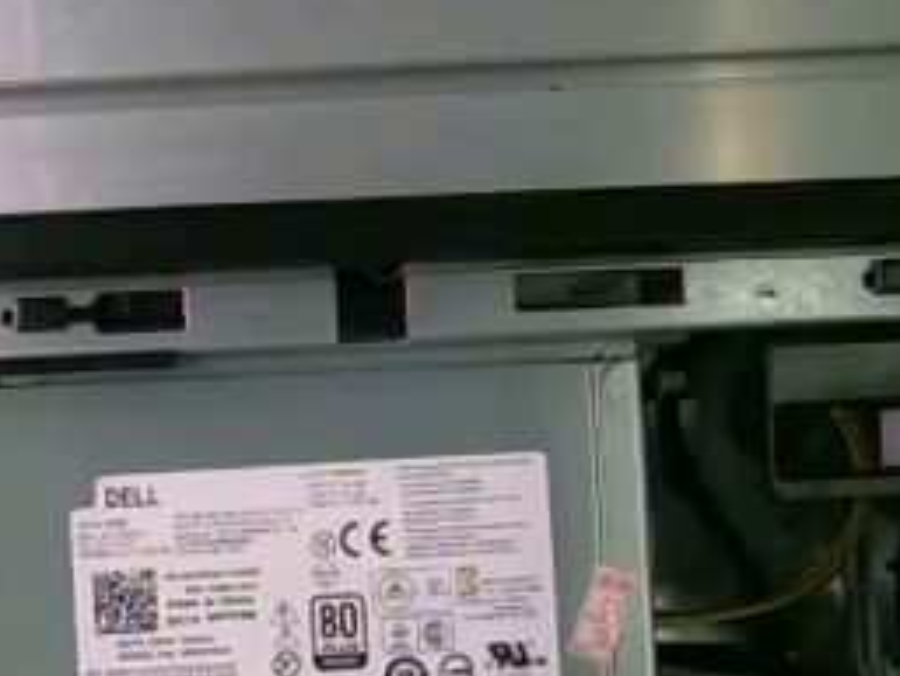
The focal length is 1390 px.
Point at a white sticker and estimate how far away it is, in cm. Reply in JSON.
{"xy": [320, 593], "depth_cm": 22.2}
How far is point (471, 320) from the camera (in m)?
0.215
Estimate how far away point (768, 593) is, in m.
0.371
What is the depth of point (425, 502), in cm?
22.2
